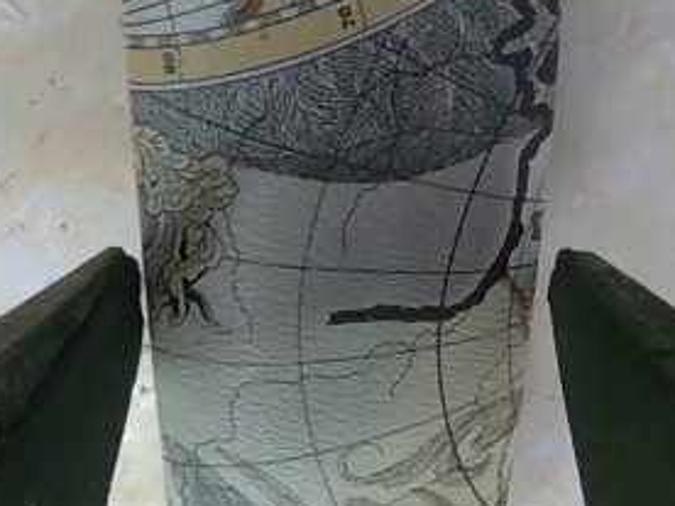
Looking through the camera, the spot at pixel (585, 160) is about 16.9 centimetres away.
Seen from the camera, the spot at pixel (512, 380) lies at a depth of 15.2 centimetres.
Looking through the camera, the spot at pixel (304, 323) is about 13.8 centimetres away.
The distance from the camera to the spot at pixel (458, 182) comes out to 13.1 centimetres.
